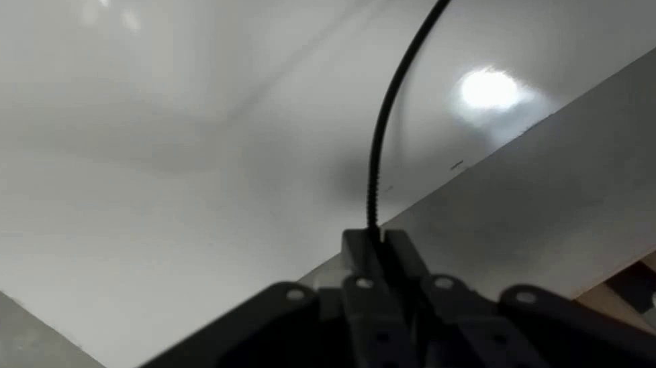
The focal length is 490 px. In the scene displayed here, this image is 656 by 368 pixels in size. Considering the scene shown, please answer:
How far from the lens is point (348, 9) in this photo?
0.634ft

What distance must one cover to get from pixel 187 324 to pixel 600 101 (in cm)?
23.4

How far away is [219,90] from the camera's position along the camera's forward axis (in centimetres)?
19.0

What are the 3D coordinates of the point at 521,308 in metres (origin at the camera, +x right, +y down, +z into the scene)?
(0.045, 0.029, 0.119)

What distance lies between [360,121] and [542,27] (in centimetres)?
8.9

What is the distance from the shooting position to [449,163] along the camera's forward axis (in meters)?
0.24

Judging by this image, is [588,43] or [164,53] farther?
[588,43]

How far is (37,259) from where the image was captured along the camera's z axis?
197mm

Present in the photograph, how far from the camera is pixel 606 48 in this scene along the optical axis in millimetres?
243

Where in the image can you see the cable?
(383,122)

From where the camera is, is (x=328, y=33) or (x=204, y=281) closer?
(x=328, y=33)

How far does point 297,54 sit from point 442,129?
8.0cm

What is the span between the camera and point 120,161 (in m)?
0.19

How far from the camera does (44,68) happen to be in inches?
6.56

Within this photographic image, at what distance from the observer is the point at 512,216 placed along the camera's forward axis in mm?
278

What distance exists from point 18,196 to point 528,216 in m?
0.25

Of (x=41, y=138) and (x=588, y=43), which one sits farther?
(x=588, y=43)

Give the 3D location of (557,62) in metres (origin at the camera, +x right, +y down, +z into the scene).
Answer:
(0.105, -0.056, 0.237)
